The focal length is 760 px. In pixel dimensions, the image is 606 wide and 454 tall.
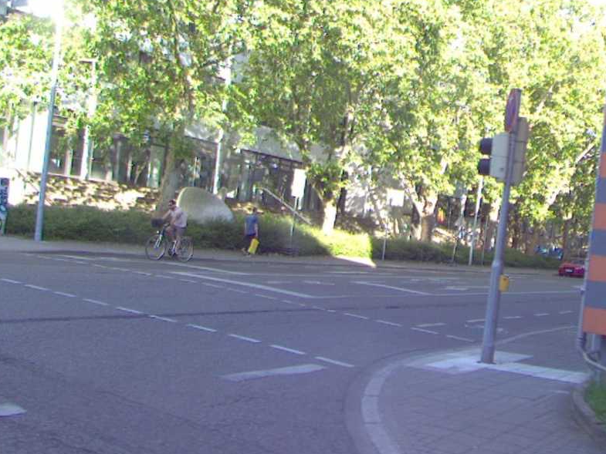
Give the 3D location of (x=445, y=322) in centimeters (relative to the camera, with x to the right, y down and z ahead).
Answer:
(279, 179, 1459)

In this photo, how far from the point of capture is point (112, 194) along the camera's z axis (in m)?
35.1

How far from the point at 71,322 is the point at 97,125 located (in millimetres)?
16986

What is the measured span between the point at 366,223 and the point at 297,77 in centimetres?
2021

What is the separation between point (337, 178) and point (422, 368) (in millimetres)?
25943

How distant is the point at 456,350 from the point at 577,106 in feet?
126

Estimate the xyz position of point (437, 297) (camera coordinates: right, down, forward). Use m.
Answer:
(3.60, 1.82, 19.95)

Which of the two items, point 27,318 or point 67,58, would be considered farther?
point 67,58

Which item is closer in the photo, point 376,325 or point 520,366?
point 520,366

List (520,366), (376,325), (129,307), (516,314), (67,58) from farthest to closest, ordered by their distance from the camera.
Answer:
(67,58)
(516,314)
(376,325)
(129,307)
(520,366)

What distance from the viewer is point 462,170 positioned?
4811cm

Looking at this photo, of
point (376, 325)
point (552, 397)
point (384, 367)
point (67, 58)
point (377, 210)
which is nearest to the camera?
point (552, 397)

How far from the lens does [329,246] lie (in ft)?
113

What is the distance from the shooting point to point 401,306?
55.2ft

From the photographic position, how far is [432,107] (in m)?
45.1

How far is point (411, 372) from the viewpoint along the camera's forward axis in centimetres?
874

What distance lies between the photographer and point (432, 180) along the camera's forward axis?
41.4 metres

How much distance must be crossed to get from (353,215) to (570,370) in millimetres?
44983

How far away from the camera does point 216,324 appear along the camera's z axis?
10748 millimetres

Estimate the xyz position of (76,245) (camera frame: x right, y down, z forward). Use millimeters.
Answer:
(-6703, 536, 23862)

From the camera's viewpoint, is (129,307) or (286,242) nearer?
(129,307)

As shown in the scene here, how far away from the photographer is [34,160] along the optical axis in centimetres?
3836

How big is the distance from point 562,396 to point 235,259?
801 inches
